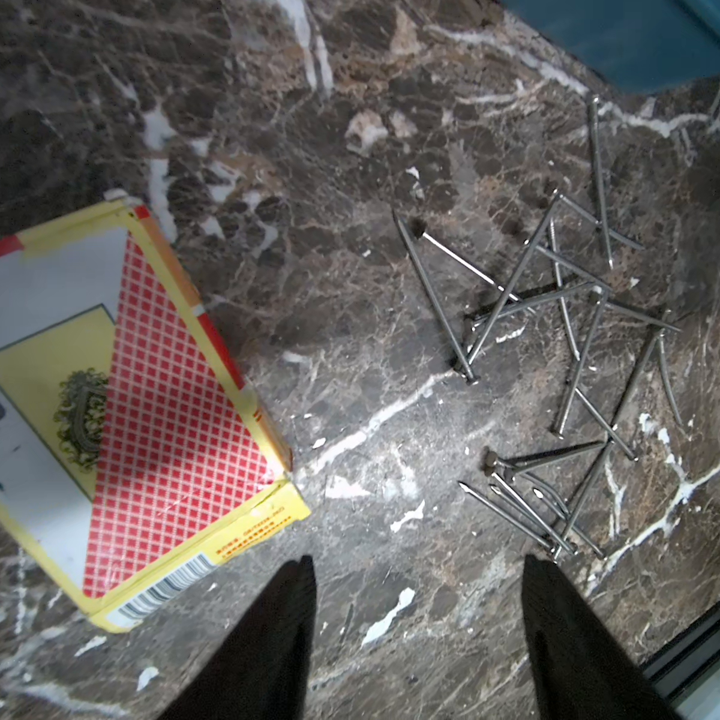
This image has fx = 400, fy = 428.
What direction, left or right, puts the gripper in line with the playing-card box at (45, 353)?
Left.

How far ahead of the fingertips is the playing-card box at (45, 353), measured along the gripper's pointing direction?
3.0 centimeters.

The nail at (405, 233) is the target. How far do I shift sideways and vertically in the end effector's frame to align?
Left: 0.6 centimeters; up: 5.4 centimeters.

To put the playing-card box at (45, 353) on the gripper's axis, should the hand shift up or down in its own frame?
Up.

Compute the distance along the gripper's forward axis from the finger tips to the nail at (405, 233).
9.9 centimeters.

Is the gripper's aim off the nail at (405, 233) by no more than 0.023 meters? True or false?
False.

